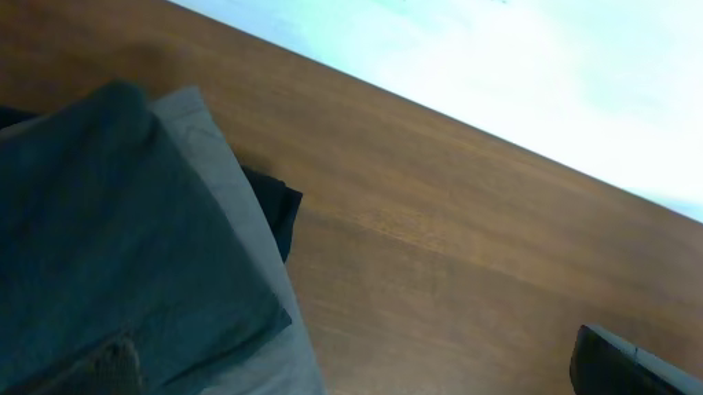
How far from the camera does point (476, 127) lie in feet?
1.635

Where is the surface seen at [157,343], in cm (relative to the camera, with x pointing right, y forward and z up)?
(-11.3, 26.2, -8.5)

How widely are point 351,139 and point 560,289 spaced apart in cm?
28.2

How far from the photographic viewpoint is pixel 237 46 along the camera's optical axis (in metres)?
0.437

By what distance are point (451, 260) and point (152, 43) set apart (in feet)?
1.168

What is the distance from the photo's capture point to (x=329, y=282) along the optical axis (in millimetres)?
414

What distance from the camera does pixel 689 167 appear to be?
0.460 meters

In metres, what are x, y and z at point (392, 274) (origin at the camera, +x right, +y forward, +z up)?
(0.040, 0.433, -0.074)

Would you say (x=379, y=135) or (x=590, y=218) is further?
(x=590, y=218)

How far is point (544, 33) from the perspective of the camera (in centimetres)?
34.0

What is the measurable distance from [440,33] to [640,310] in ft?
1.317

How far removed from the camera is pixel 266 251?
0.330 m

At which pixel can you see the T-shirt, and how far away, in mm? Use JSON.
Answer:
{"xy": [57, 262], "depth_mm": 239}

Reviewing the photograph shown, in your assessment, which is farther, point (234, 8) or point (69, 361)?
point (234, 8)

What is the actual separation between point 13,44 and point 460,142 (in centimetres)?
42.6

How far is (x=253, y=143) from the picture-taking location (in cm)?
42.1

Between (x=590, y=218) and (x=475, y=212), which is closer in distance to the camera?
(x=475, y=212)

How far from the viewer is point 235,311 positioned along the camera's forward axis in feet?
0.945
